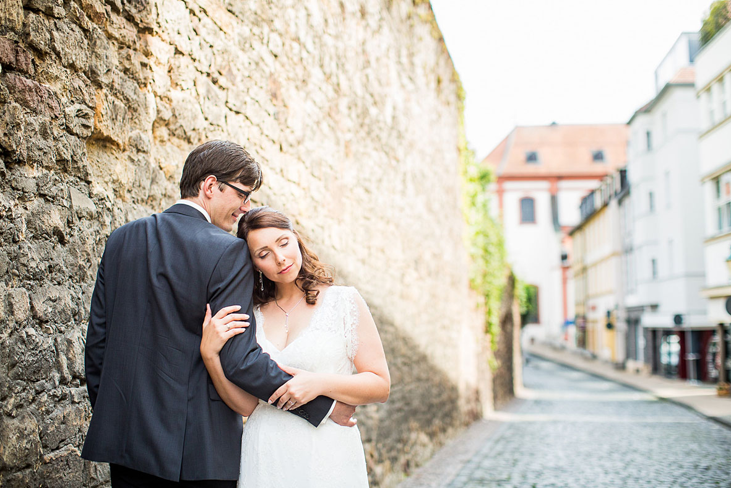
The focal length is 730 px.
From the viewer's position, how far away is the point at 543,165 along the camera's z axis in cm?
5402

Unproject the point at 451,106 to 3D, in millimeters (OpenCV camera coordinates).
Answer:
(1308, -2085, 11168)

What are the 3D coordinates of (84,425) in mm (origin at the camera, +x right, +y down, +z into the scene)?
(-1024, 662, 2679)

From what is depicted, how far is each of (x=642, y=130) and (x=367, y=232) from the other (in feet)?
77.8

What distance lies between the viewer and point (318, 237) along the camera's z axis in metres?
5.39

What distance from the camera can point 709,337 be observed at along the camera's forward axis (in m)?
22.3

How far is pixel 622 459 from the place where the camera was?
8534 mm

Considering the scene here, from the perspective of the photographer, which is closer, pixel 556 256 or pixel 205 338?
pixel 205 338

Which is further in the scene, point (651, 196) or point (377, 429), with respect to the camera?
point (651, 196)

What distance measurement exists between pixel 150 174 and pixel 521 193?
168ft

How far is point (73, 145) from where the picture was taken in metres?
2.73

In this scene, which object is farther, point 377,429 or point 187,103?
point 377,429

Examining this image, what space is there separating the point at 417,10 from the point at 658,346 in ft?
70.1

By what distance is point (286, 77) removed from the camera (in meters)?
4.94

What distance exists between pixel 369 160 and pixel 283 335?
448 centimetres

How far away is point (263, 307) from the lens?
2606mm

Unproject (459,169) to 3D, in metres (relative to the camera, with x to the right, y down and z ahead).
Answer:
(1.50, -1.19, 11.68)

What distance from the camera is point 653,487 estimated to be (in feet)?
21.9

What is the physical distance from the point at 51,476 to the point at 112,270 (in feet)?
2.71

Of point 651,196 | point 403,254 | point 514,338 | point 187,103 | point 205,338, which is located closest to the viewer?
point 205,338

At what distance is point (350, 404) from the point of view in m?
2.40

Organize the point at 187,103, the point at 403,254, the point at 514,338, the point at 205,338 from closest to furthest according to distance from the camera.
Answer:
the point at 205,338
the point at 187,103
the point at 403,254
the point at 514,338

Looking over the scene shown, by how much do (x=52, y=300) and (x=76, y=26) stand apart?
1042mm
